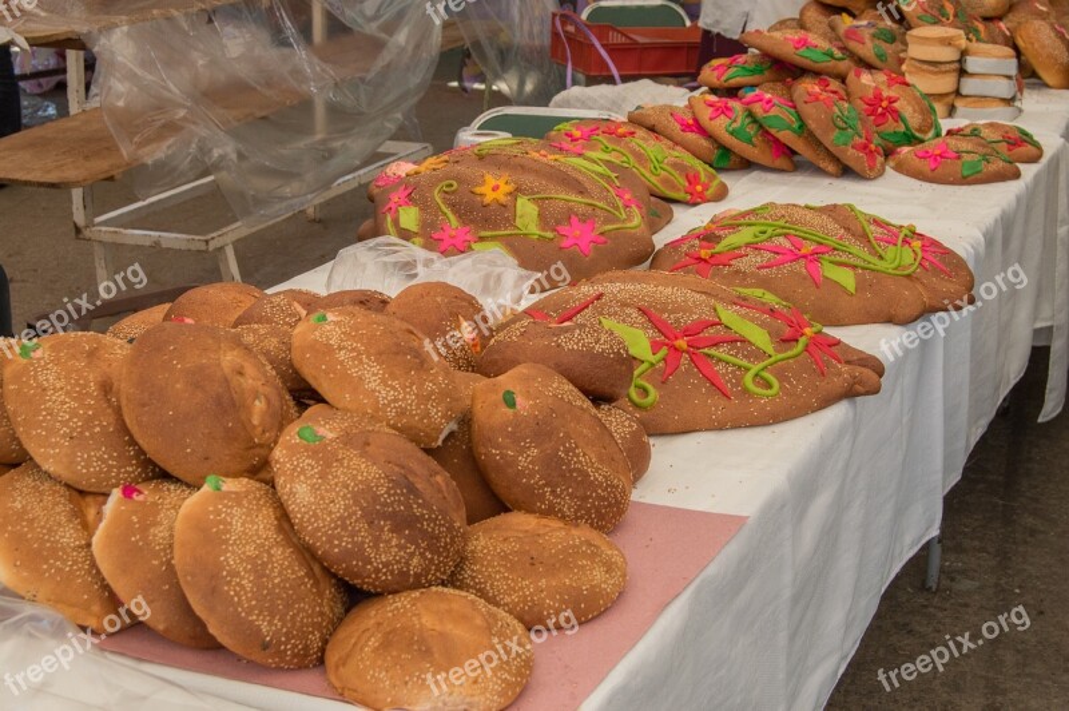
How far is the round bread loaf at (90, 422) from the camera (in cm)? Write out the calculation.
Opposite edges: (63, 332), (104, 493)
Real size ≈ 17.0 cm
Size in pixels = √((104 − 63)² + (493 − 332)²) = 166 px
Focal length ≈ 1150 px
Distance = focal length × real size ÷ size in pixels = 1150 × 17.0 ÷ 166 = 117.8 cm
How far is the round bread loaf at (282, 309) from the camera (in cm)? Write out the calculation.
Opposite edges: (233, 326), (320, 295)
Real size ≈ 11.6 cm
Size in pixels = √((320 − 233)² + (326 − 295)²) = 92 px
Distance = focal length × real size ÷ size in pixels = 1150 × 11.6 ÷ 92 = 145.0 cm
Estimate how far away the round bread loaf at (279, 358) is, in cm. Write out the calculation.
Opposite edges: (246, 324), (310, 393)
Real size ≈ 10.6 cm
Size in pixels = √((310 − 246)² + (393 − 324)²) = 94 px
Distance = focal length × real size ÷ size in pixels = 1150 × 10.6 ÷ 94 = 129.7 cm
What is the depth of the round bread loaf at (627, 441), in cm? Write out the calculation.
Opposite edges: (598, 403), (638, 483)
Real size ≈ 11.3 cm
Size in pixels = √((638 − 598)² + (483 − 403)²) = 89 px
Distance = focal length × real size ÷ size in pixels = 1150 × 11.3 ÷ 89 = 146.0 cm
